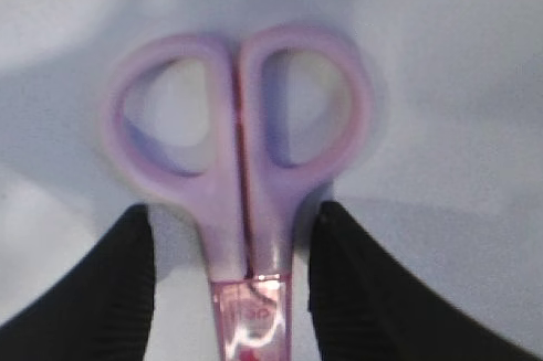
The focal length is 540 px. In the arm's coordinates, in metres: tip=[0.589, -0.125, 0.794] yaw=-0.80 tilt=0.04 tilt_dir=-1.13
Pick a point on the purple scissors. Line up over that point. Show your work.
Purple scissors: at (238, 138)
Where the gripper would land: (228, 218)
Offset right in the picture: about 0.002 m
Offset up in the picture: about 0.021 m
Picture right, in the arm's axes = (cos(yaw), sin(yaw)) = (cos(-0.80), sin(-0.80)) = (0.697, -0.717)
Picture up, in the arm's axes = (-sin(yaw), cos(yaw)) = (0.717, 0.697)
Move = offset right * picture right + offset up * picture up = 0.002 * (0.697, -0.717) + 0.021 * (0.717, 0.697) = (0.016, 0.013) m
New position = tip + move = (0.589, -0.125) + (0.016, 0.013) = (0.605, -0.112) m
Length of the move = sqrt(0.016^2 + 0.013^2) = 0.021 m
Lined up before the move (within 0.02 m)? 0.021 >= 0.02, so no
